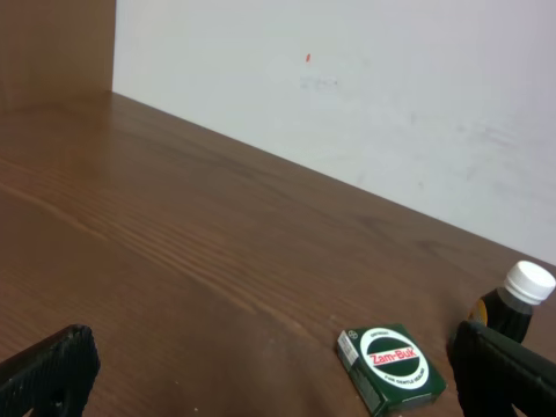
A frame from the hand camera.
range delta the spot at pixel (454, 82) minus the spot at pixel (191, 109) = -0.154 m
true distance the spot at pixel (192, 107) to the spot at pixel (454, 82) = 0.421 m
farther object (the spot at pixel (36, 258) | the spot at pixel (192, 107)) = the spot at pixel (192, 107)
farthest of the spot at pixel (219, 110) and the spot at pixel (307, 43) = the spot at pixel (219, 110)
